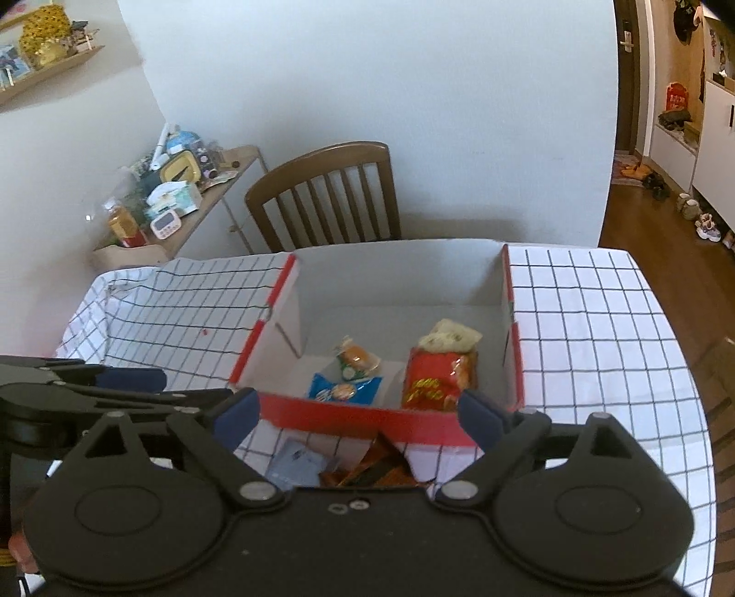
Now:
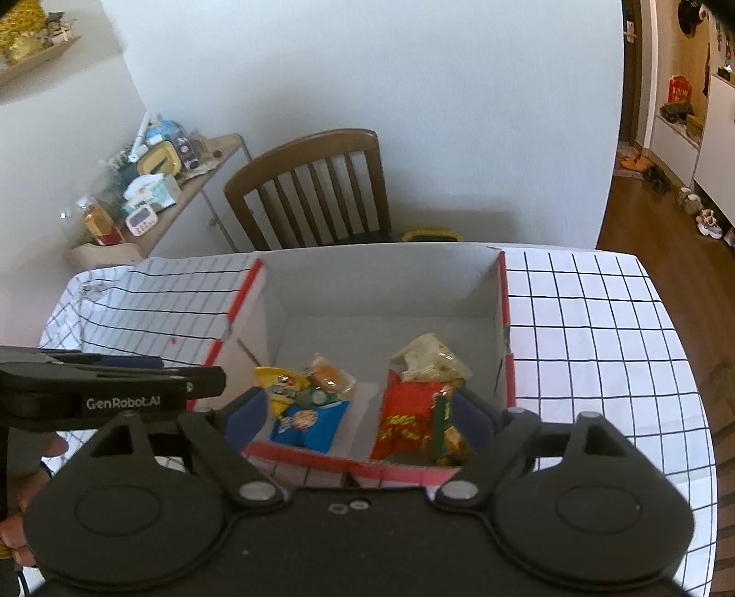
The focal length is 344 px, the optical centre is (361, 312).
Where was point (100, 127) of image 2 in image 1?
[121, 135]
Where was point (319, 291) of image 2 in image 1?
[346, 283]
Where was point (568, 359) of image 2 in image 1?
[566, 339]
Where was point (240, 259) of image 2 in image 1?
[267, 259]
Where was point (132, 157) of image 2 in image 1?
[154, 165]
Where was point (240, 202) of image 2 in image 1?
[260, 210]
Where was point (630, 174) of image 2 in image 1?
[629, 182]
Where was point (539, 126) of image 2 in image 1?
[539, 137]
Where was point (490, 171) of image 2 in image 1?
[494, 181]
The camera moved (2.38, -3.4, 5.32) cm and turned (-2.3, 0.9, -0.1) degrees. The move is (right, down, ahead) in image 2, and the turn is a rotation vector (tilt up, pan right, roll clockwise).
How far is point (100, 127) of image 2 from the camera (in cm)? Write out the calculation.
In image 1: (121, 135)
Lens distortion: too large to triangulate
Depth by eye: about 74.7 cm
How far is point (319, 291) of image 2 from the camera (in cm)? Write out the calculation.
In image 1: (346, 283)
Lens distortion: small
Without the rotation = (346, 283) rotated by (2.3, -0.9, 0.1) degrees = (341, 269)
Shift in x = 341 - 319 = 22 px
Pixels from centre = 341 - 361 = -20 px
Depth = (focal length * move right - pixels from centre * move ahead) / shift = (344 * 2.38 - (-20) * 5.32) / 22 = (818.72 - (-106.4)) / 22 = 925.12 / 22 = 42.1 cm
